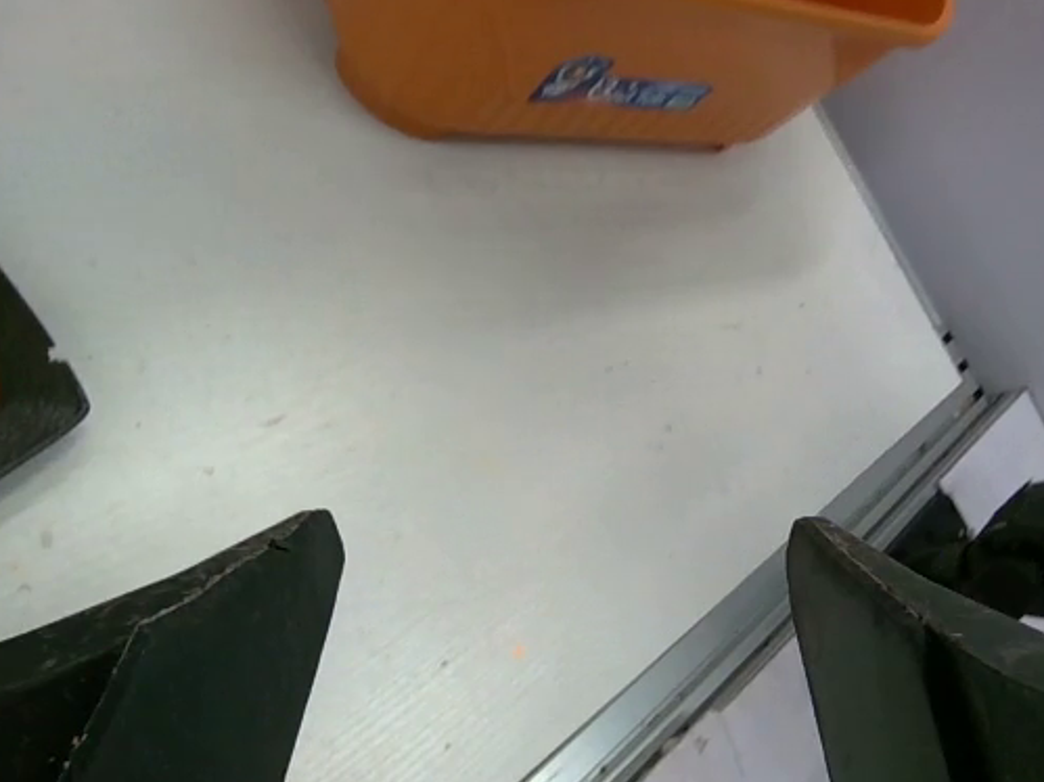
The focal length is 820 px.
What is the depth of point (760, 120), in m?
0.546
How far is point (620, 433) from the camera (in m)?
0.489
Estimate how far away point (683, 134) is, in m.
0.539
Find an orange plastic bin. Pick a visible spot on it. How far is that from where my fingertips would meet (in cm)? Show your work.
Where the fingertips would meet: pixel (559, 533), depth ≈ 14.9 cm
Orange plastic bin: pixel (482, 34), depth ≈ 37.0 cm
Forward = object depth − fingertip depth = 37.0 − 14.9 = 22.1 cm
Right of the fingertips ≈ -4.3 cm
Down from the fingertips ≈ -20.1 cm
Distance = √(forward² + right² + down²) = √(22.1² + (-4.3)² + (-20.1)²) = 30.2 cm
